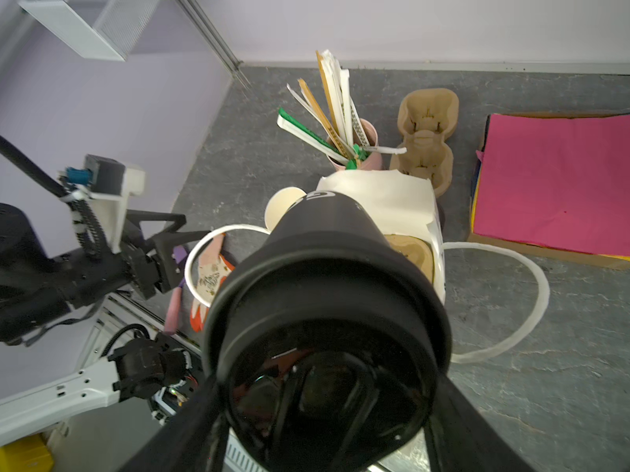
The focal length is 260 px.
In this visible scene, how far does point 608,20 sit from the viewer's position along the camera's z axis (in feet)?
1.295

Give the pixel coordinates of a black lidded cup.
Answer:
(331,286)

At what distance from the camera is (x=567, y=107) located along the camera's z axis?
0.457 m

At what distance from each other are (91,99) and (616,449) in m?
1.051

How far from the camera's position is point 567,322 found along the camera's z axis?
379 mm

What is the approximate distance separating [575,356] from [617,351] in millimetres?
50

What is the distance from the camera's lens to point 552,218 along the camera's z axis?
37.8cm

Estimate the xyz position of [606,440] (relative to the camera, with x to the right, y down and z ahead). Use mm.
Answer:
(376, 246, 335)

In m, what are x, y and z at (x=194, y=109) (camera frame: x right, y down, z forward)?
(-0.354, -0.349, 0.786)

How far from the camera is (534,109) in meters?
0.477

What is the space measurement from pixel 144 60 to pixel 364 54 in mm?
533

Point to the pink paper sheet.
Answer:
[564,184]

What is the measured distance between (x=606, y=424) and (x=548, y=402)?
6.2cm

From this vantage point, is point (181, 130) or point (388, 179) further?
point (181, 130)

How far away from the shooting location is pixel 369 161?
455 mm

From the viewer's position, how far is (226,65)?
82.0 cm

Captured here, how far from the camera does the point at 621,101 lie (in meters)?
0.430

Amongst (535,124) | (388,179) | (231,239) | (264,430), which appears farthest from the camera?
(231,239)
